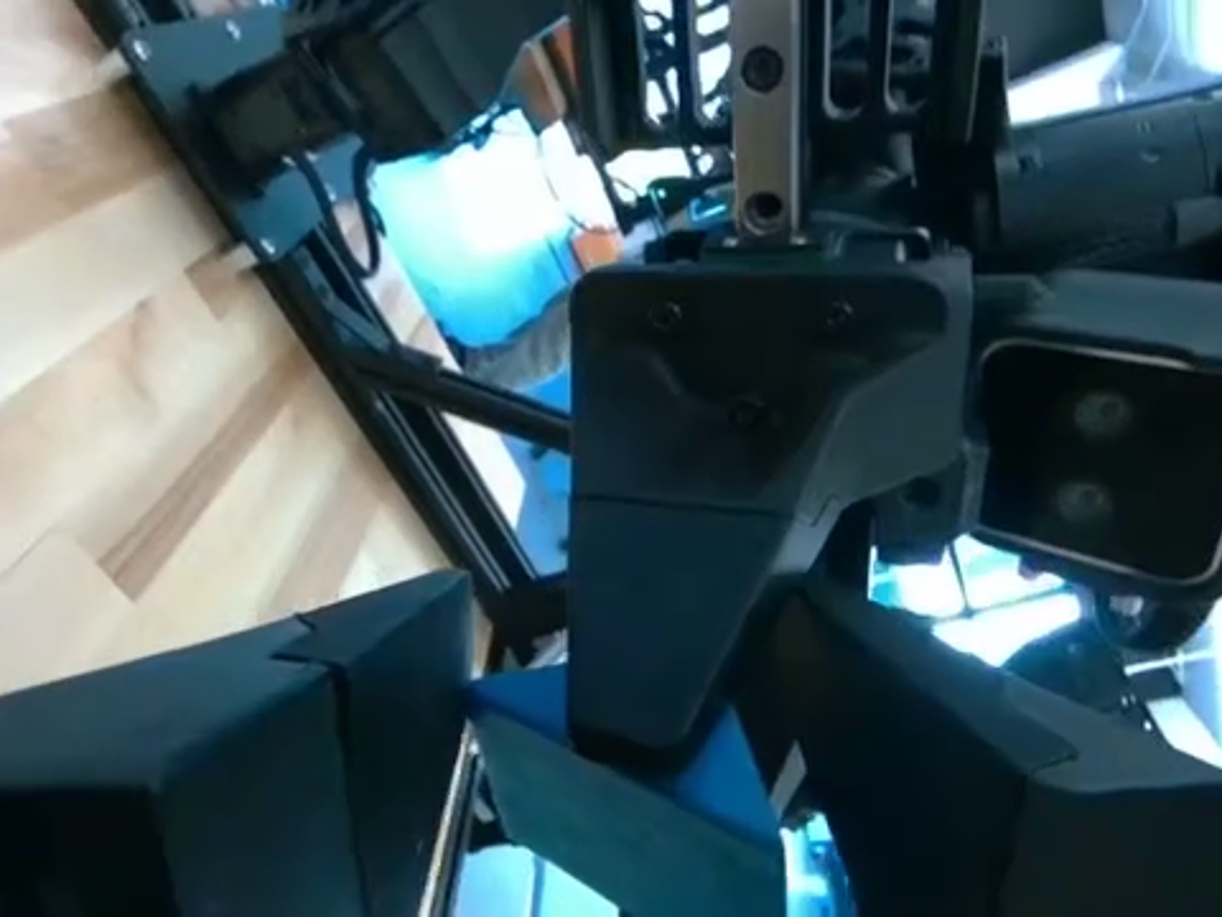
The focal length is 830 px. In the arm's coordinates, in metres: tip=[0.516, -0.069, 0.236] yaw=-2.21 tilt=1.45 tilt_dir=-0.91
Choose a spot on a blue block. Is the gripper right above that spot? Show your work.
Blue block: pixel (617, 803)
Spot straight below the gripper: (626, 611)
Gap right in the image ~ -0.001 m
Gap up in the image ~ -0.028 m
Image right, in the arm's axes = (cos(yaw), sin(yaw)) = (cos(-2.21), sin(-2.21)) = (-0.597, -0.803)
Image up, in the arm's axes = (-sin(yaw), cos(yaw)) = (0.803, -0.597)
Move = gap right * image right + gap up * image up = -0.001 * (-0.597, -0.803) + (-0.028) * (0.803, -0.597) = (-0.022, 0.018) m
Goal = tip + move = (0.516, -0.069) + (-0.022, 0.018) = (0.494, -0.051) m
Distance to move = sqrt((-0.022)**2 + 0.018**2) = 0.028 m
Lined up (within 0.02 m)? 0.028 >= 0.02, so no
